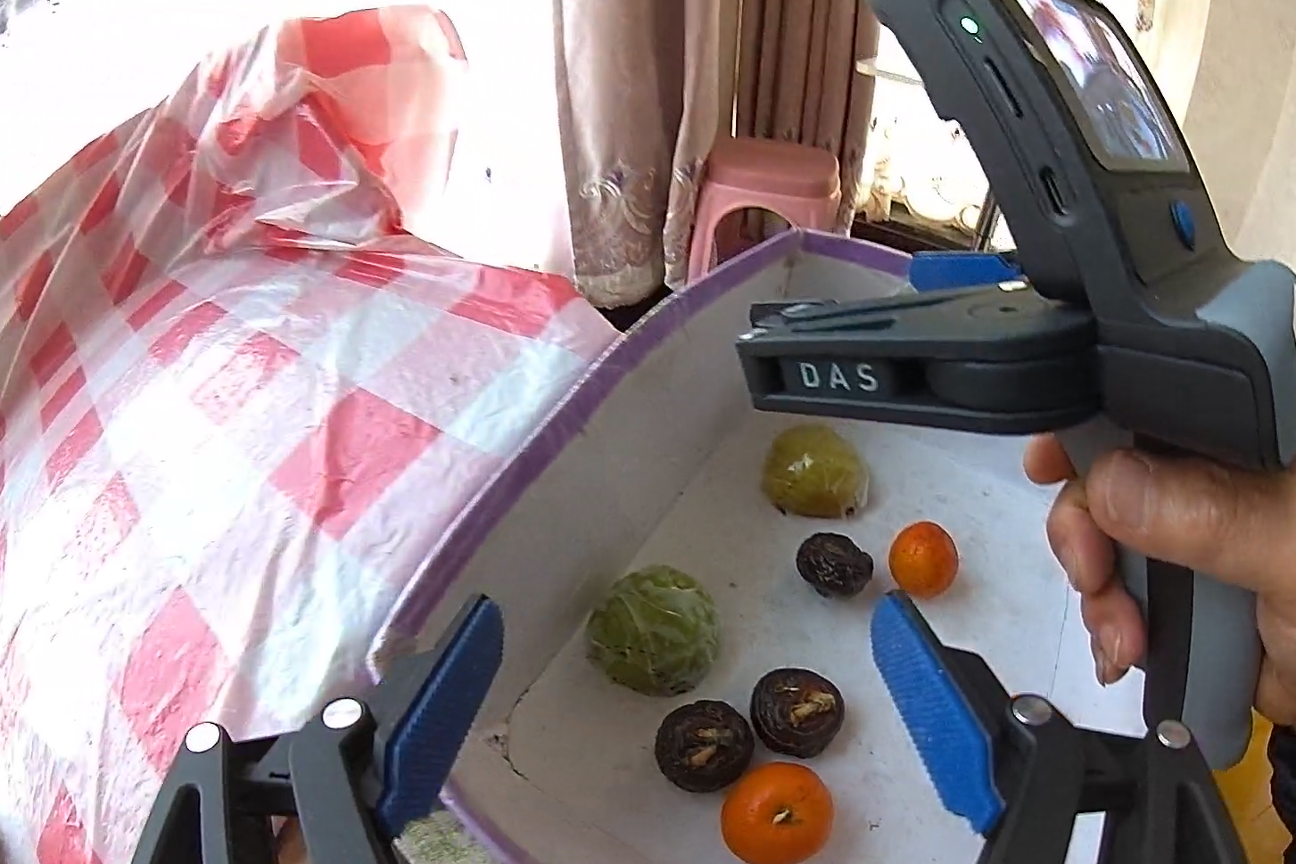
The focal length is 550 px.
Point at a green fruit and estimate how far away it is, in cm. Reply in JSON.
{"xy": [654, 637], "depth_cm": 22.1}
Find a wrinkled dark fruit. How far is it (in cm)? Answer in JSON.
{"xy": [703, 750], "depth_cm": 19.3}
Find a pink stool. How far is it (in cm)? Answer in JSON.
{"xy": [788, 178], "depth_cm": 96.2}
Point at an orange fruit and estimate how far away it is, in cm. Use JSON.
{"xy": [778, 814], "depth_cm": 16.6}
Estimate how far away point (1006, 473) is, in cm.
31.9
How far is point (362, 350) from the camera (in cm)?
21.4
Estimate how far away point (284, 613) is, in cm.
13.4
